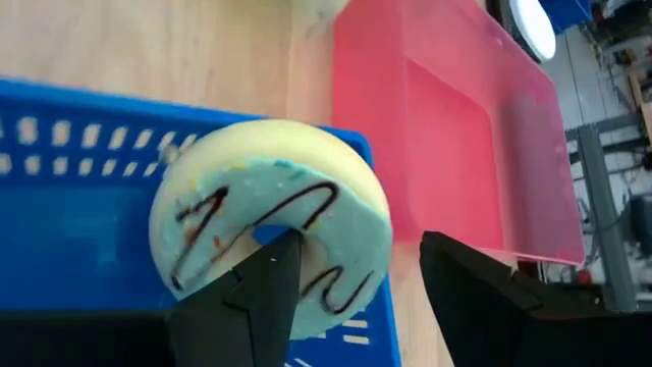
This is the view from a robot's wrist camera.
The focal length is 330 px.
- How far off is the donut located at (271,220) from the hand's fingertips?
- 3.0 cm
